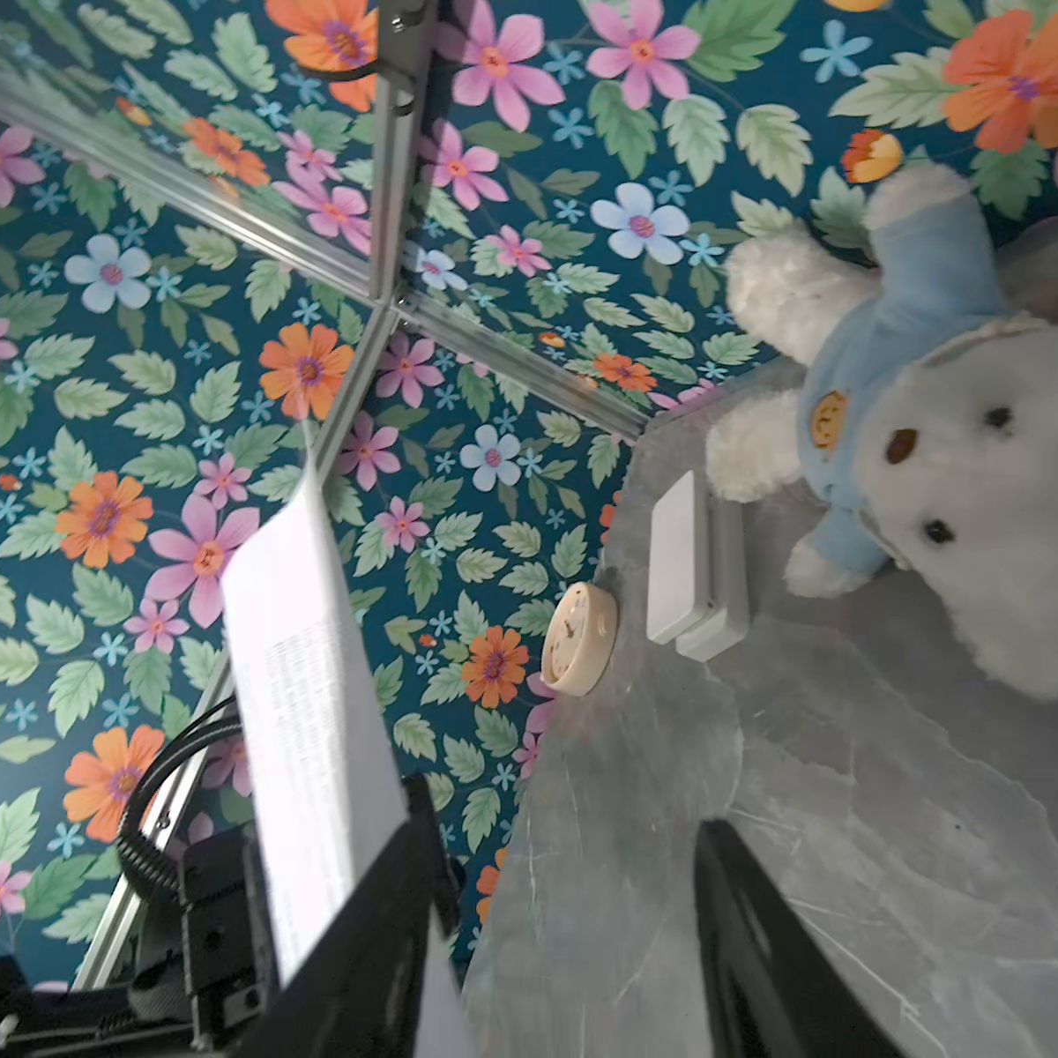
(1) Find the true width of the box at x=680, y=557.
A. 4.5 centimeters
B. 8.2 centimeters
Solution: B.
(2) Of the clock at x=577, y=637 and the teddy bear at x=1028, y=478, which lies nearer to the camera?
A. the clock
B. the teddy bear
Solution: B.
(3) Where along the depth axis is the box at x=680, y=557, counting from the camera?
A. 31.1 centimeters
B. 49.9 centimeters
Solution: B.
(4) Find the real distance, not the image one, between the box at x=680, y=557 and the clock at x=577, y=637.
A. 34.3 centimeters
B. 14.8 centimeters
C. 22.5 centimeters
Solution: C.
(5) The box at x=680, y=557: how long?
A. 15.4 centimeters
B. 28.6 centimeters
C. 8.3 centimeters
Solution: A.
